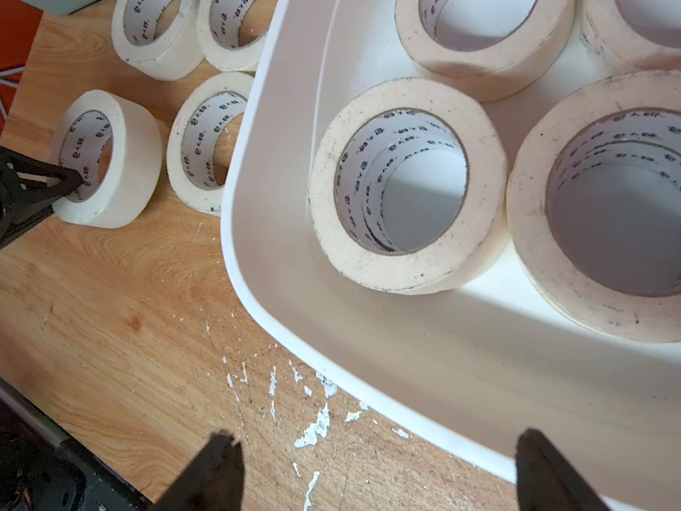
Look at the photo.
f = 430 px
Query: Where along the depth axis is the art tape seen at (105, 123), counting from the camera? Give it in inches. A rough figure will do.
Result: Approximately 16 inches
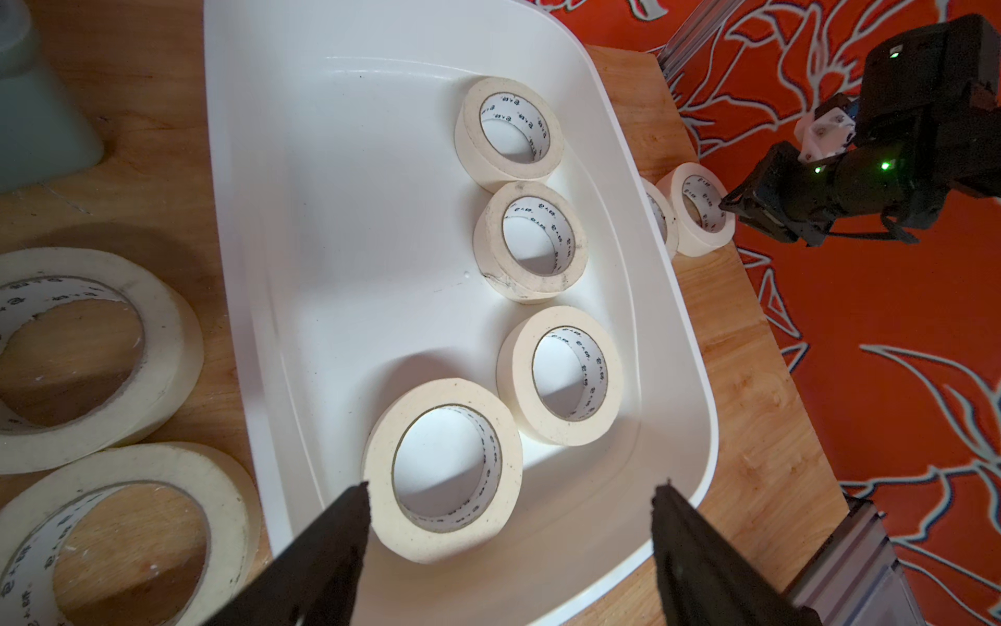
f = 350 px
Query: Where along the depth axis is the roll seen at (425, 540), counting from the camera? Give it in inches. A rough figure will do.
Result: Approximately 9 inches
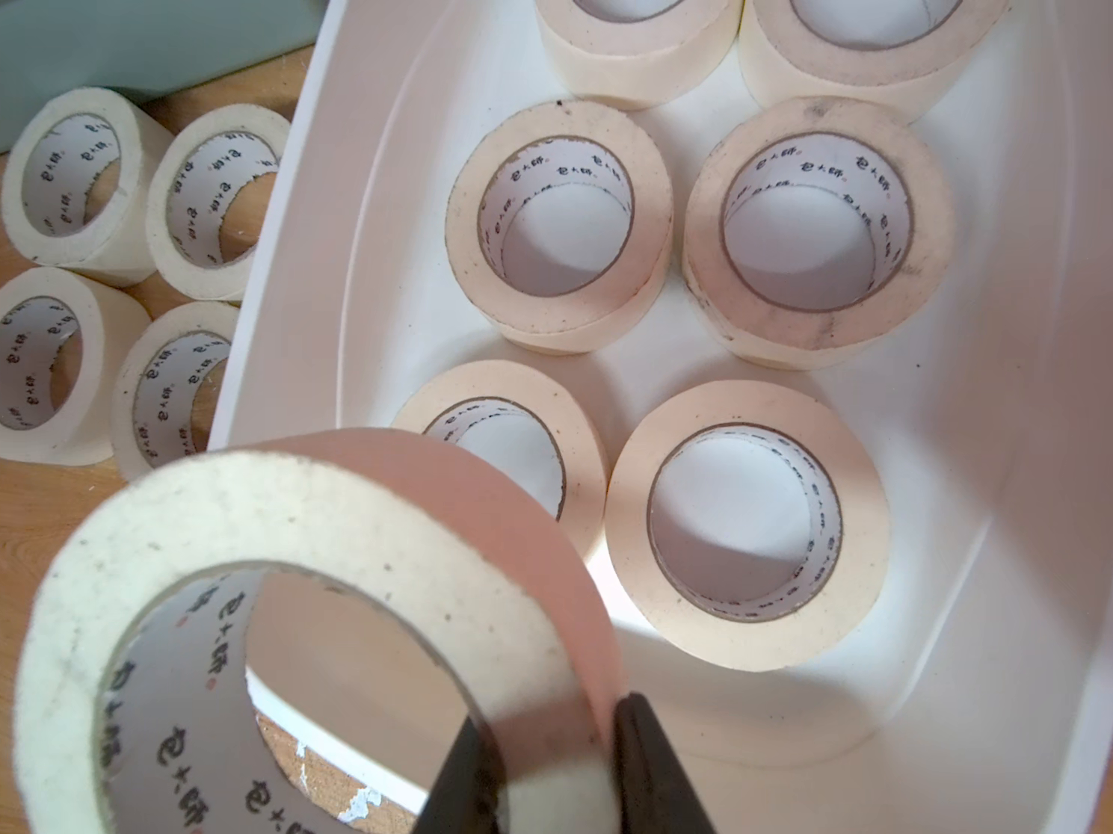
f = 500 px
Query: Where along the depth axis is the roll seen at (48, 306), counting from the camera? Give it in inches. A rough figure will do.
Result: Approximately 12 inches
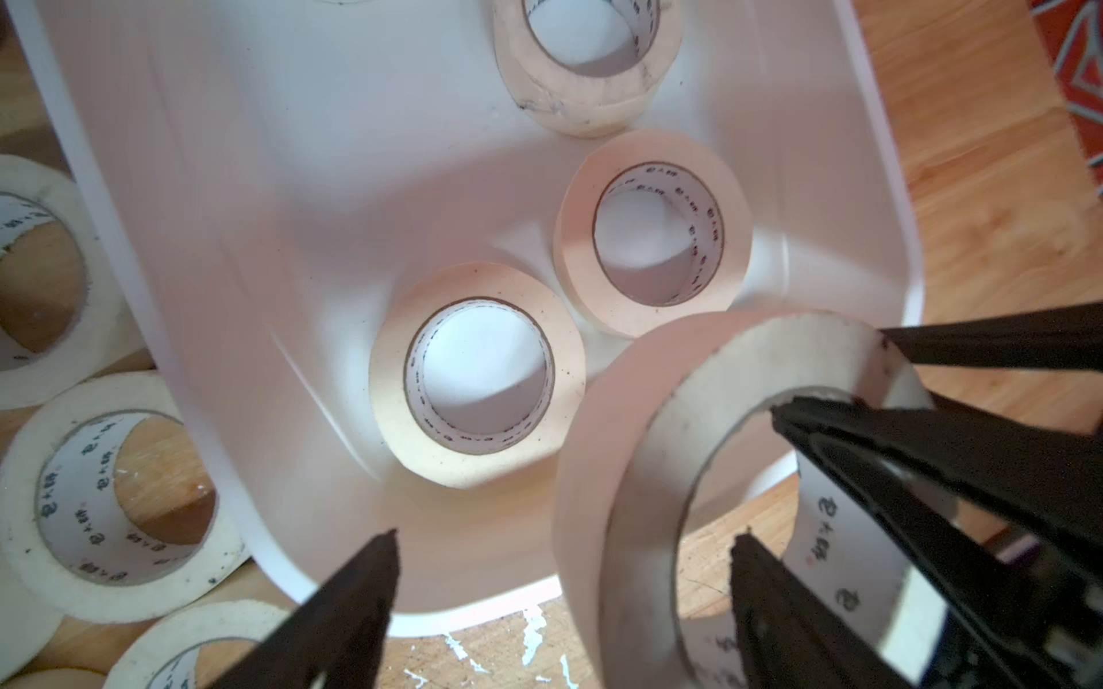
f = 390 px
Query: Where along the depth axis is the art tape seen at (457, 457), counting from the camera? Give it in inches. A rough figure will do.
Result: Approximately 7 inches
